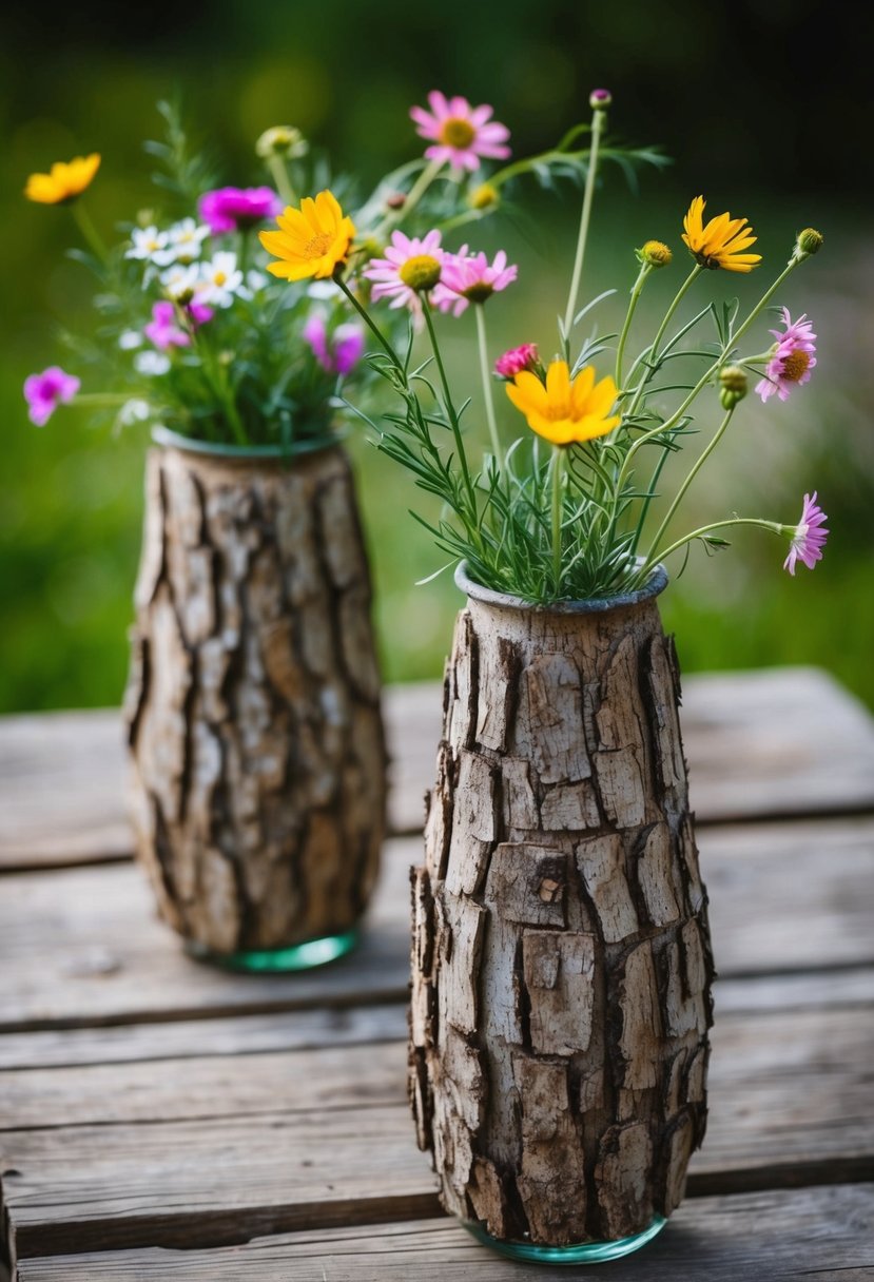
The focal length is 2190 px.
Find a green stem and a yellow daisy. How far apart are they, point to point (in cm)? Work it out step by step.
Green stem: at (703, 377), depth ≈ 79.8 cm
Yellow daisy: at (565, 403), depth ≈ 75.8 cm
Difference in the image plane ≈ 5.4 cm
Depth difference = 79.8 - 75.8 = 4.0 cm
Distance = sqrt(difference in the image plane^2 + depth difference^2) = sqrt(5.4^2 + 4.0^2) = 6.7 cm
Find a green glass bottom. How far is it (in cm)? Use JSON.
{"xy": [568, 1251], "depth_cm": 87.8}
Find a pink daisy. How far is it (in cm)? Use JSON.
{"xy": [460, 131], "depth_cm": 99.5}
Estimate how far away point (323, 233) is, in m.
0.80
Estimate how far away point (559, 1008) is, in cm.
84.1
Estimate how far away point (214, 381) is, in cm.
101.5
